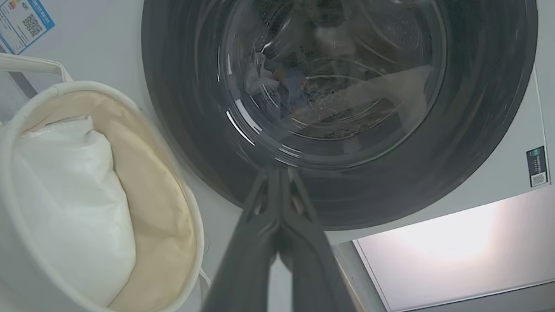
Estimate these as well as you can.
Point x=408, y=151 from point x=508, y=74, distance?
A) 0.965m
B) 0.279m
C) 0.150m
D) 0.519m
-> C)
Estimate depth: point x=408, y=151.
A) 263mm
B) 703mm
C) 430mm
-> C)
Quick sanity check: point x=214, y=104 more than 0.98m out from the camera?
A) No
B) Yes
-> A)
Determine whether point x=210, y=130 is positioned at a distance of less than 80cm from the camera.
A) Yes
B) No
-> A)
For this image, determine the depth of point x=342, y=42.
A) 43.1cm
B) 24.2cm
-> A)
